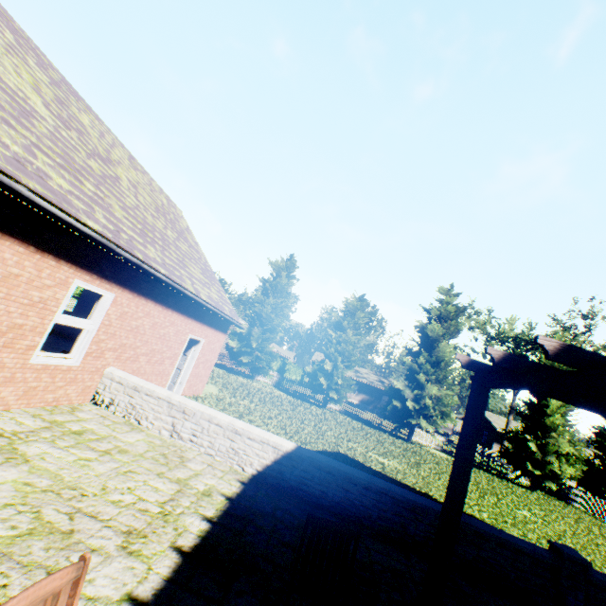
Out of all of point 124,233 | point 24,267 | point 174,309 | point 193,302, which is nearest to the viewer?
point 24,267

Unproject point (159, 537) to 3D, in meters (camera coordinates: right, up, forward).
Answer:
(-1.64, -2.67, 3.46)

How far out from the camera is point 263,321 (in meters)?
27.6

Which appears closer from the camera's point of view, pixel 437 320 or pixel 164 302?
pixel 164 302

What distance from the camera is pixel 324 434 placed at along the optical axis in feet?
45.0

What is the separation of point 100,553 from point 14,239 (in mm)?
4252

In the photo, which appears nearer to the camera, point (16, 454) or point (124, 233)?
point (16, 454)

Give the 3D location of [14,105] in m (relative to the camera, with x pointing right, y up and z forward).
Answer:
(-4.76, 3.26, 5.00)

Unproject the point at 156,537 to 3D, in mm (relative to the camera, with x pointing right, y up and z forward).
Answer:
(-1661, -2660, 3439)

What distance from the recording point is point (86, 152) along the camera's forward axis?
7.04 meters

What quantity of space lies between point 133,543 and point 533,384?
14.2 ft

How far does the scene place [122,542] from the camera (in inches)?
125

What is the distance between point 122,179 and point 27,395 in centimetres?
614

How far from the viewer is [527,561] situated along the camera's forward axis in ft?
17.7

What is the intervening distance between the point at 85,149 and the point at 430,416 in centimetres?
2621

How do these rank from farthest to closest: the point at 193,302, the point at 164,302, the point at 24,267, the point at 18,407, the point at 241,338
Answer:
the point at 241,338, the point at 193,302, the point at 164,302, the point at 18,407, the point at 24,267

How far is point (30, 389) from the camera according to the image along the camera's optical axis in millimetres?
5348

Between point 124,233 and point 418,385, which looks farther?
point 418,385

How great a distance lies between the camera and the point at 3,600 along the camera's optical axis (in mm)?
2225

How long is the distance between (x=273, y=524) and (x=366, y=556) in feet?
5.10

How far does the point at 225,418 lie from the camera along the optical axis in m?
6.50

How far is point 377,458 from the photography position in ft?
41.9

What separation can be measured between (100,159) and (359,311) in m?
22.0
